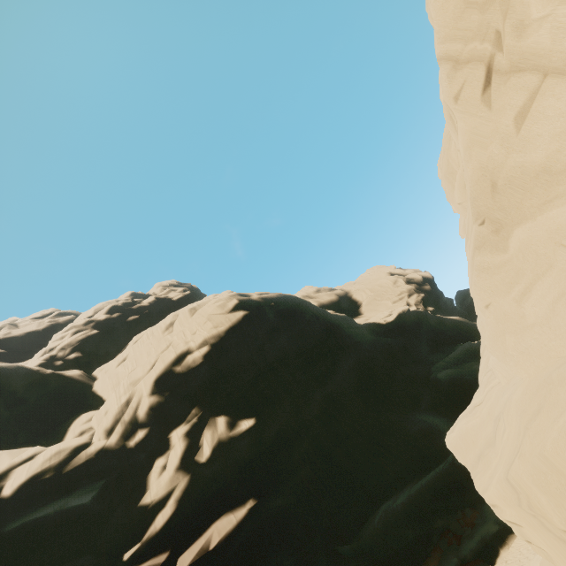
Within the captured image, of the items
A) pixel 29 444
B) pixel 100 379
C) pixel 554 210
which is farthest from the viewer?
pixel 100 379

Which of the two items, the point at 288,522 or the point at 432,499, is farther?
the point at 432,499

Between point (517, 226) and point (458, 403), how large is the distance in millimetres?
34935

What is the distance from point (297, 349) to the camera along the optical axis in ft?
130

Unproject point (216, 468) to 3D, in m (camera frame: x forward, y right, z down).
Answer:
(25.86, -6.10, 16.93)

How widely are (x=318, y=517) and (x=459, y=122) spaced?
29.4 meters

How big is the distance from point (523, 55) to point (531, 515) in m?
14.3

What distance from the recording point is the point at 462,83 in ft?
34.6

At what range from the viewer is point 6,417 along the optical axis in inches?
1357

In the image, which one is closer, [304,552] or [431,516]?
[304,552]

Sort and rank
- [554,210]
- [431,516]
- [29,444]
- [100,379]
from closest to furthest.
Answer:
1. [554,210]
2. [431,516]
3. [29,444]
4. [100,379]

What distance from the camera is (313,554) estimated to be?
75.1ft

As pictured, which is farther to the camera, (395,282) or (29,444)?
(395,282)

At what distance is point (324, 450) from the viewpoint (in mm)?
28094

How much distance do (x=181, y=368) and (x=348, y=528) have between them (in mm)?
20646

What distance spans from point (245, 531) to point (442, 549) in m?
16.5

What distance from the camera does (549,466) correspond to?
6.89 meters

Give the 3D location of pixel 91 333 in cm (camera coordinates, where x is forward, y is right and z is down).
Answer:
(4666, -3157, 838)

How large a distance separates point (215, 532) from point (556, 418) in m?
24.1

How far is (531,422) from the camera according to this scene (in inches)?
305

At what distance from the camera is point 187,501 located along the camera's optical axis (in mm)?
23750

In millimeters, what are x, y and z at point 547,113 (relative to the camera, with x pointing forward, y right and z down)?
(8633, 8080, -5166)

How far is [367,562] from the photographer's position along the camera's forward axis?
74.5 feet
